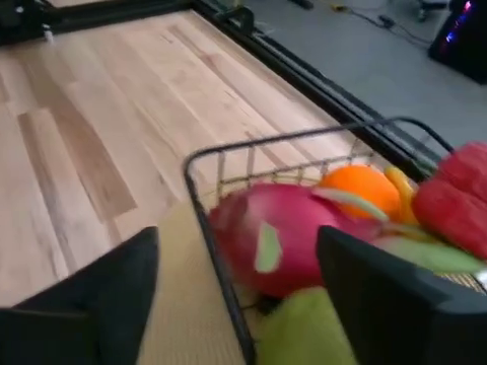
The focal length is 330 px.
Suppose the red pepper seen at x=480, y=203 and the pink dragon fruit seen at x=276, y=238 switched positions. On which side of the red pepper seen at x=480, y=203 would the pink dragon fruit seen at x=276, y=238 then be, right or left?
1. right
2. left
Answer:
1. right
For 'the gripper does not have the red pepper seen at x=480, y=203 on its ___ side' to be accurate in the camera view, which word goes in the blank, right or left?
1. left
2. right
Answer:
1. left
